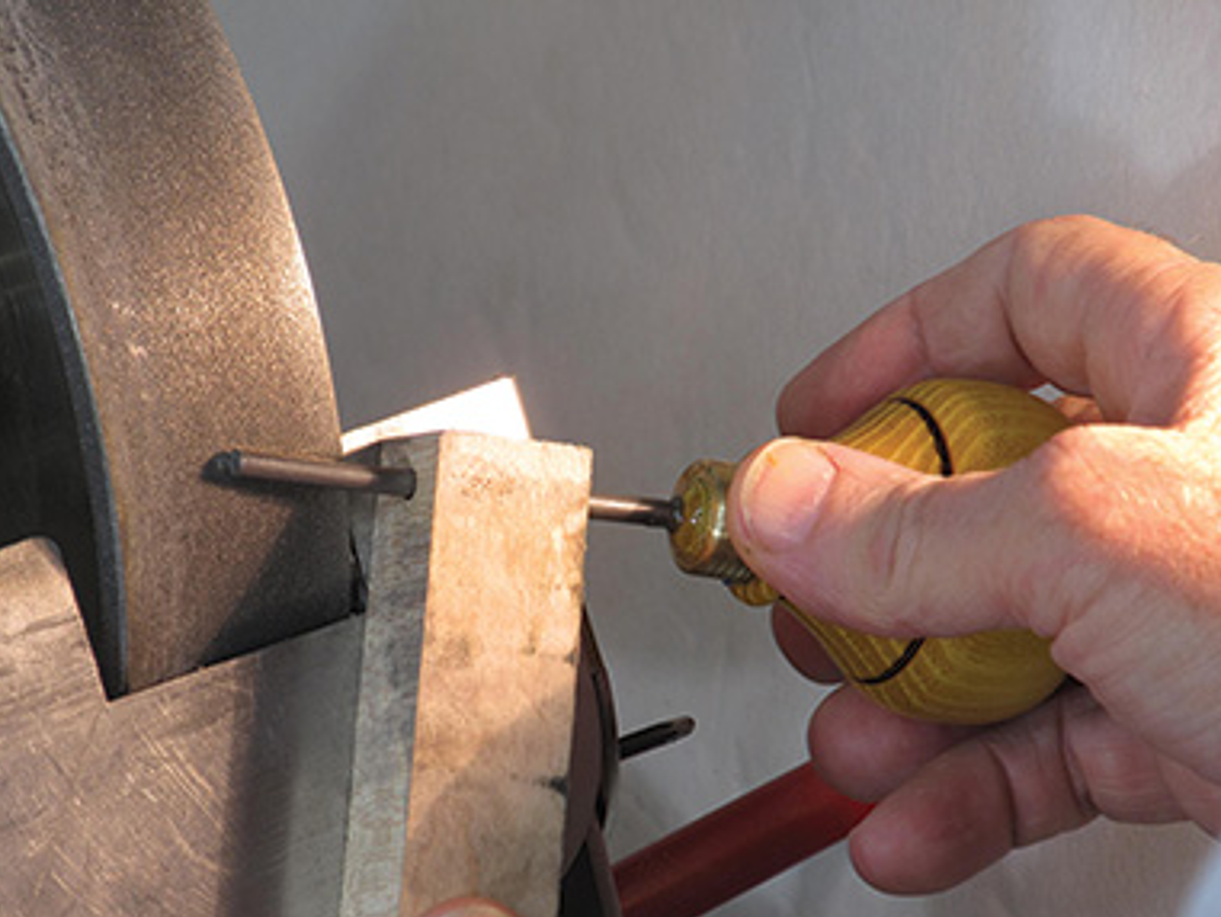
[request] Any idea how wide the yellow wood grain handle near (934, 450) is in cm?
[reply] 6.8 cm
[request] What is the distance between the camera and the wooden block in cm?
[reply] 51.7 cm
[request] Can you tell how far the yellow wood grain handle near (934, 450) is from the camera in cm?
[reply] 54.7 cm
